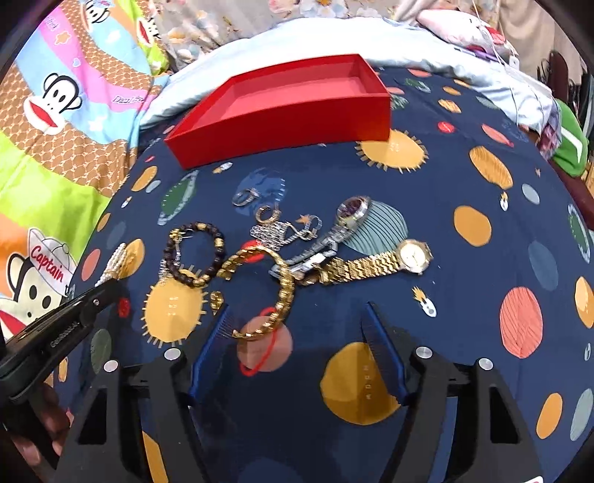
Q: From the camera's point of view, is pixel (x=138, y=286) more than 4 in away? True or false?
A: true
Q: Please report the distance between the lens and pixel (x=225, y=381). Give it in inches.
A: around 4.7 in
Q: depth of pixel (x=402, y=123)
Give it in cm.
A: around 21.0 cm
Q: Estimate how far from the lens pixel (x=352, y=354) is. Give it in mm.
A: around 114 mm
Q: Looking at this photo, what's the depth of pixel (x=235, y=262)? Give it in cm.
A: around 15.3 cm
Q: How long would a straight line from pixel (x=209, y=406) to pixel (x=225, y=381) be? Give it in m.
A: around 0.022 m
